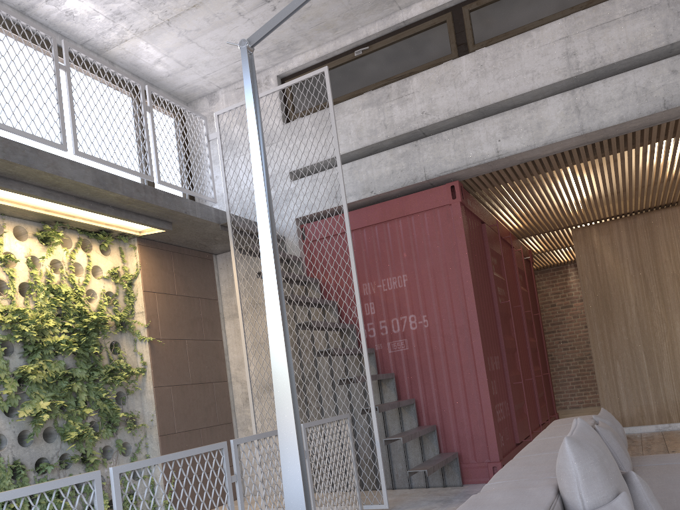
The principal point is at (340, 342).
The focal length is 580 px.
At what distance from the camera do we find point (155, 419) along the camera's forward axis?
596 cm

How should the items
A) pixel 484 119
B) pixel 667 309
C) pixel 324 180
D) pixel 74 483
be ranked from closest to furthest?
pixel 74 483 < pixel 484 119 < pixel 324 180 < pixel 667 309

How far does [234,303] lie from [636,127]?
4.65 metres

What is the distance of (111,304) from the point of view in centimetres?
595

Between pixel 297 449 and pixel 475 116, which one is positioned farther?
pixel 475 116

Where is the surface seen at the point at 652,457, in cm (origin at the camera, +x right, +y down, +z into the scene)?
(215, 79, 400)

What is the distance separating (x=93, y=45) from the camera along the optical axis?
20.0 feet

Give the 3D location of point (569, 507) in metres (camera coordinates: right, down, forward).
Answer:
(0.76, 0.54, 1.93)

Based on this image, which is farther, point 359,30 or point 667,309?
point 667,309

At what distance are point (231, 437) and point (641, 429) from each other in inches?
234

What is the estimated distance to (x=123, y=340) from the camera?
5945 millimetres

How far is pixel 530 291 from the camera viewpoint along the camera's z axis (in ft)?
31.8

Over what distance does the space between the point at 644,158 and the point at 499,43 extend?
205 cm

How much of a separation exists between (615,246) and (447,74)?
4353 millimetres

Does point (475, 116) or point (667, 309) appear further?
point (667, 309)

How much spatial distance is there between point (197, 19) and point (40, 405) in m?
4.08

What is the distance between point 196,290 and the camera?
22.3ft

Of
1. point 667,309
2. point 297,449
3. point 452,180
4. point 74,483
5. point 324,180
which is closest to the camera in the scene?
point 297,449

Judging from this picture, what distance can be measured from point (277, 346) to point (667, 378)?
792cm

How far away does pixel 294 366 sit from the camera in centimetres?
674

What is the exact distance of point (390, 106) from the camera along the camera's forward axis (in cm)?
623

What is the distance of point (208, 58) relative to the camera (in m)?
6.58

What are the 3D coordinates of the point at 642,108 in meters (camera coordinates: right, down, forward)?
(2.67, -2.07, 5.15)
